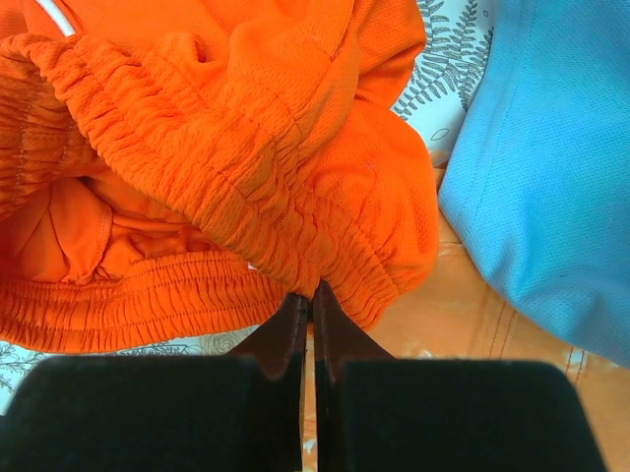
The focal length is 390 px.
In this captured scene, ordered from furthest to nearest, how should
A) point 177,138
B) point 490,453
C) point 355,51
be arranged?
point 355,51
point 177,138
point 490,453

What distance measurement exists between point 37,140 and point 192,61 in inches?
3.02

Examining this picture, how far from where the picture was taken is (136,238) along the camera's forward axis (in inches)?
8.72

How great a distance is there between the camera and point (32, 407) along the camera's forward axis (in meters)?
0.032

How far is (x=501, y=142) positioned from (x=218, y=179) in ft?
0.531

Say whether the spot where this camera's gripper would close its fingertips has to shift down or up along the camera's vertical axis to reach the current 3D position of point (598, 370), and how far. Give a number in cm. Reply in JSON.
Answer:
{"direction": "down", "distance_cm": 5.8}

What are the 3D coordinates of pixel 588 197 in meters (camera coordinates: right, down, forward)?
(0.143, -0.023, 0.201)

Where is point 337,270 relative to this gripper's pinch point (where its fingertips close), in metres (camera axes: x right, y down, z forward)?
(0.010, -0.007, 0.001)

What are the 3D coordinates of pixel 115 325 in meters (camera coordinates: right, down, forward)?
(-0.107, 0.046, 0.206)

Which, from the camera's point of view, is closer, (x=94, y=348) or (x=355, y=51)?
(x=355, y=51)

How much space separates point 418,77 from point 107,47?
0.178 meters

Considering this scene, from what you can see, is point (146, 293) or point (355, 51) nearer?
point (355, 51)

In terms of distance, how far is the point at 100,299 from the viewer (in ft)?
0.689

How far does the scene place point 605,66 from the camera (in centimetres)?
20.4

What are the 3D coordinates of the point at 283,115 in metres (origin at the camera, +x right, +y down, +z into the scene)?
(-0.011, -0.044, 0.135)

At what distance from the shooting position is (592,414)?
0.226 meters

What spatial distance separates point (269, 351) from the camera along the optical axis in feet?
0.264

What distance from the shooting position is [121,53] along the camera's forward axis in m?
0.140

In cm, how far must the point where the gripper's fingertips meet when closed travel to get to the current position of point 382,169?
6.4

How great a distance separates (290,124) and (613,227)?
0.581ft

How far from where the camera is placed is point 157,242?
222mm

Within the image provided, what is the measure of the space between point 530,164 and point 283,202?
143 mm

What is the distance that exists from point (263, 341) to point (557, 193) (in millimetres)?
187

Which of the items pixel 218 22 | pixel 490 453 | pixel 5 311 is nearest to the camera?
pixel 490 453

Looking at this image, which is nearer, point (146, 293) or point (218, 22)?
point (218, 22)

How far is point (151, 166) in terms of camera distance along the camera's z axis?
124mm

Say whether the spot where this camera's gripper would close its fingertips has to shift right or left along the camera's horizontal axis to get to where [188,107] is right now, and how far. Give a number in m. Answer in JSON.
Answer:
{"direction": "left", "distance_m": 0.044}
